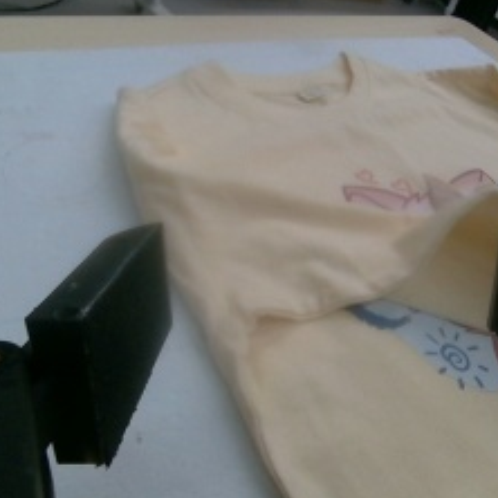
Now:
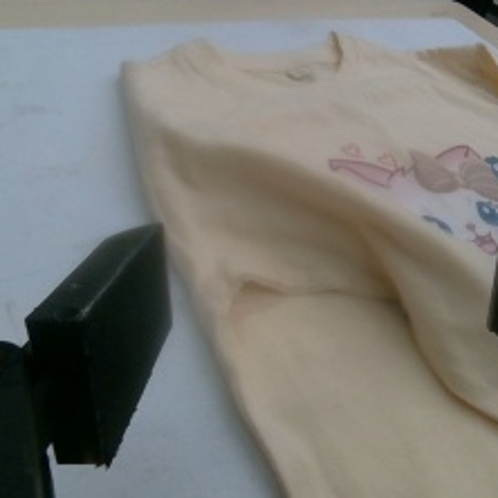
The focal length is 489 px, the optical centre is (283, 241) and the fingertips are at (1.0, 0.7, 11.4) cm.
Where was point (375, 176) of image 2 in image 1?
[390, 202]
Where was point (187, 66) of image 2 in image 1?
[197, 89]
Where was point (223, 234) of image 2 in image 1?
[232, 266]
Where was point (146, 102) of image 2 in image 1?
[155, 127]
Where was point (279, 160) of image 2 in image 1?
[295, 191]
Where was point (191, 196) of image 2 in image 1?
[201, 226]
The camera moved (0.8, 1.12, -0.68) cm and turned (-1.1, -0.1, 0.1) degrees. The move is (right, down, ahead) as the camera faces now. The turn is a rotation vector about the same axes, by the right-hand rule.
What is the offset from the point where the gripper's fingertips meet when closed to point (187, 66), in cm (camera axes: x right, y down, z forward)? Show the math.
Match in image 1: (197, 89)
Lens distortion: small
Corrected for the turn = (197, 89) rotated by (1.1, 0.1, -0.1) degrees = (197, 79)
Shift in y = 79 - 66 = 13 px
Pixels from centre = 79 - 241 = -162 px
Depth = (focal length · move down - pixels from centre · move ahead) / shift = (489 · 1.12 - (-162) · (-0.68)) / 13 = (547.68 - 110.16) / 13 = 437.52 / 13 = 33.7 cm
Right of the camera = (x - centre x) · depth / focal length = (187 - 283) · 33.7 / 489 = -6.6 cm
Down from the camera = (y - centre y) · depth / focal length = (66 - 241) · 33.7 / 489 = -12.1 cm
Offset = (right, down, depth) - fingertips = (-6.6, -12.1, 33.7) - (1.0, 0.7, 11.4) = (-7.6, -12.8, 22.3) cm
Is that point where the fingertips would close? no
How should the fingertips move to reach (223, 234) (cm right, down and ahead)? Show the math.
Match in image 1: (232, 266)
Lens distortion: small
Corrected for the turn = (232, 266) rotated by (1.1, 0.1, -0.1) degrees = (233, 257)
Shift in y = 257 - 234 = 23 px
Pixels from centre = 257 - 241 = 16 px
Depth = (focal length · move down - pixels from centre · move ahead) / shift = (489 · 1.12 - 16 · (-0.68)) / 23 = (547.68 - (-10.88)) / 23 = 558.56 / 23 = 24.3 cm
Right of the camera = (x - centre x) · depth / focal length = (223 - 283) · 24.3 / 489 = -3.0 cm
Down from the camera = (y - centre y) · depth / focal length = (234 - 241) · 24.3 / 489 = -0.3 cm
Offset = (right, down, depth) - fingertips = (-3.0, -0.3, 24.3) - (1.0, 0.7, 11.4) = (-4.0, -1.0, 12.9) cm
Is that point where the fingertips would close? no
